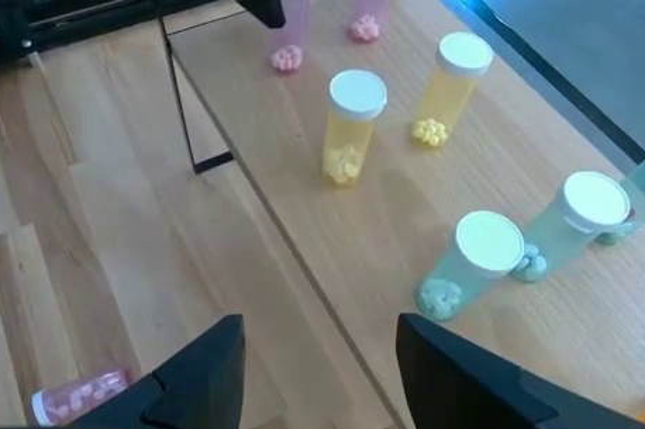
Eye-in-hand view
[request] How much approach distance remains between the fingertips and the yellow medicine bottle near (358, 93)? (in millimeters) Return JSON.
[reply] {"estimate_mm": 124}
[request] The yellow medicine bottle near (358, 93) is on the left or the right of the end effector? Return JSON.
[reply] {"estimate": "right"}
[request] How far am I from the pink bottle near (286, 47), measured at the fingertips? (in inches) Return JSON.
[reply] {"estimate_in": 9.9}
